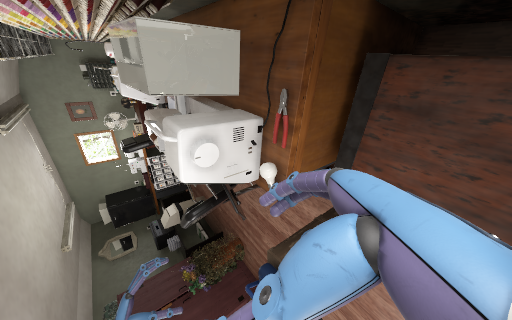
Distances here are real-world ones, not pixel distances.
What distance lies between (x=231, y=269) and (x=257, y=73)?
307.0 centimetres

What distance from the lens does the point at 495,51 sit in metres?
0.733

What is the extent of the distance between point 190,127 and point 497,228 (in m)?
0.778

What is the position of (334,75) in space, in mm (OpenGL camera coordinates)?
(250, 269, -602)

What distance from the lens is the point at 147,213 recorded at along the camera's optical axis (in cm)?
427.0

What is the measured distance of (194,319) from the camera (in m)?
2.472

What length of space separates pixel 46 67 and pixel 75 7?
345.4 cm

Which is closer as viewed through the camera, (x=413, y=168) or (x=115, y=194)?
(x=413, y=168)

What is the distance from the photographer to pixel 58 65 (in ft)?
9.700

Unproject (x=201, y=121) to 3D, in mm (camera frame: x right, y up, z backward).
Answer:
(-159, 112, -551)

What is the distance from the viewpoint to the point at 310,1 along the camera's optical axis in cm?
42.1

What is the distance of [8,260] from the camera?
63.04 inches

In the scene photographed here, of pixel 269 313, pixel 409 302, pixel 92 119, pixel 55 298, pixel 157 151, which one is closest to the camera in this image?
pixel 409 302

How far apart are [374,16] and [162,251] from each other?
14.452 ft

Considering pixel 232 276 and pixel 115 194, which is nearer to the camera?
pixel 232 276

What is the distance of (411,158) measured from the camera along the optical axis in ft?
1.762

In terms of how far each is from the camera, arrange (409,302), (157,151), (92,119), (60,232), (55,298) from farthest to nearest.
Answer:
(157,151), (92,119), (60,232), (55,298), (409,302)

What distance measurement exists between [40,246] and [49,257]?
226mm

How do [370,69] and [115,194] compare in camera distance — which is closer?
[370,69]

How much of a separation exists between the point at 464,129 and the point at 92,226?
5.668 m

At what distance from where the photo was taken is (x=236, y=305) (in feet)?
8.678

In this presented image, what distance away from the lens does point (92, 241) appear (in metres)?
3.785

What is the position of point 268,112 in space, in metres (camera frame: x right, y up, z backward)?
(0.040, 0.153, -0.608)
